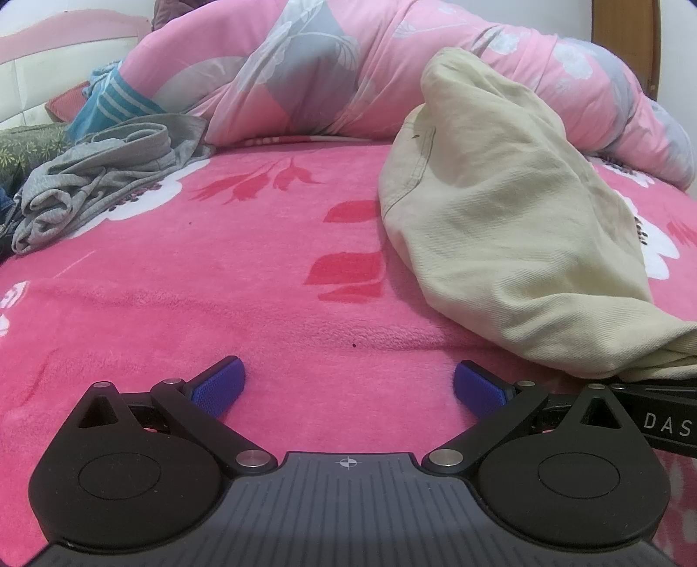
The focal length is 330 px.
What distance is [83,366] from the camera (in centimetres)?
12.9

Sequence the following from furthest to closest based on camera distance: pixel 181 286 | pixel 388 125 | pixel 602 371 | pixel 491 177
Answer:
pixel 388 125, pixel 181 286, pixel 491 177, pixel 602 371

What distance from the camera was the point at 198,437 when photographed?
0.217 ft

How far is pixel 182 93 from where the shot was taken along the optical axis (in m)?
0.387

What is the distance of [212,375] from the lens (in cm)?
10.8

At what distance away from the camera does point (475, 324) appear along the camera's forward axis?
0.138 m

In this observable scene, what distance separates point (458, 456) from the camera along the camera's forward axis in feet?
0.202

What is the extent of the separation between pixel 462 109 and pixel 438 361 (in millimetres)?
154

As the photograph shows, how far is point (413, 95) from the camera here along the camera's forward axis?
0.385 m

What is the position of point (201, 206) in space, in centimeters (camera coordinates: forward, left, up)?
(29.1, 14.5, 7.9)

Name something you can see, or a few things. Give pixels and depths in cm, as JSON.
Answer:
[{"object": "rumpled grey garment", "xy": [87, 183], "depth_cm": 28.8}]

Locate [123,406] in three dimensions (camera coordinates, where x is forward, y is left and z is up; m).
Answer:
(0.070, 0.063, -0.033)

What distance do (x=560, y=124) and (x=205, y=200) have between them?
0.333 metres

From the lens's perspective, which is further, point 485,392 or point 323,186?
point 323,186

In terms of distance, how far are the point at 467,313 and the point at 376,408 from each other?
0.058m

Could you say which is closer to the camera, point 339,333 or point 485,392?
point 485,392

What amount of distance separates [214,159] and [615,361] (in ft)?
1.592

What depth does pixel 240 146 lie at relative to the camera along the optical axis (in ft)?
1.478
